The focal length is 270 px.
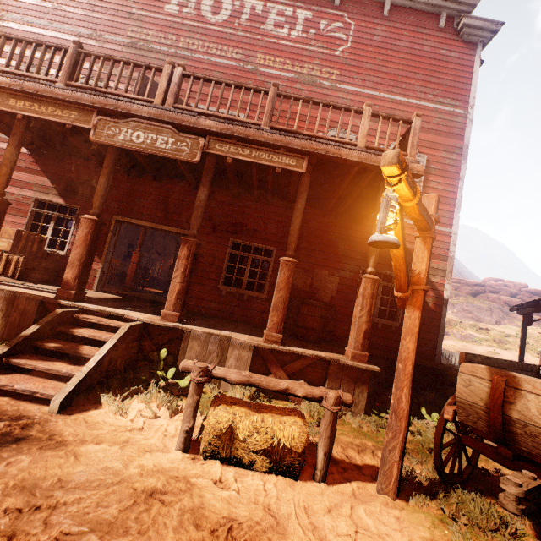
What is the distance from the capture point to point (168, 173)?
8016 mm

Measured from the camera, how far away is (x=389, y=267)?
8148 mm

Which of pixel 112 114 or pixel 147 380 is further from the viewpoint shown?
pixel 112 114

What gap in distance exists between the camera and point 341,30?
901 centimetres

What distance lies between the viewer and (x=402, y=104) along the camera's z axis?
876 centimetres

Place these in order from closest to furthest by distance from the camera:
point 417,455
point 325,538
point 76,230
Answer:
point 325,538
point 417,455
point 76,230

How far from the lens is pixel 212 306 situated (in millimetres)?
7895

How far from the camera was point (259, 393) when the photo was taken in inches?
195

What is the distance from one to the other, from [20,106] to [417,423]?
31.3 ft

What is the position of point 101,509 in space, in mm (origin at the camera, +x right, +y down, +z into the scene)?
(-1258, 1781, 2018)

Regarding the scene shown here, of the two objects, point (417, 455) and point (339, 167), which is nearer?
point (417, 455)

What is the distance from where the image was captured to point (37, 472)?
7.29 feet

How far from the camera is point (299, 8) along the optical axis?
9.08m

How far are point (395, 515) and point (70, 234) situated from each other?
9548mm

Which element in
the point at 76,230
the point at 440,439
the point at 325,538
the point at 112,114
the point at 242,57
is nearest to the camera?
the point at 325,538

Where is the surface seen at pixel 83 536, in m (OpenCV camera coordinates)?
(-1.23, 1.75, 1.78)

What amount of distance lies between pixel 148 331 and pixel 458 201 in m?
9.40

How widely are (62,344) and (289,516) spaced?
3911 mm

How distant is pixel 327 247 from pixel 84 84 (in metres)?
6.74

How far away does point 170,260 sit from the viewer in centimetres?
1997

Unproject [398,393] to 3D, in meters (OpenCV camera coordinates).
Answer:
(1.41, 1.35, 2.97)

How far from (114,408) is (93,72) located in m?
10.3

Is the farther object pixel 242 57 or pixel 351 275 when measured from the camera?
pixel 242 57
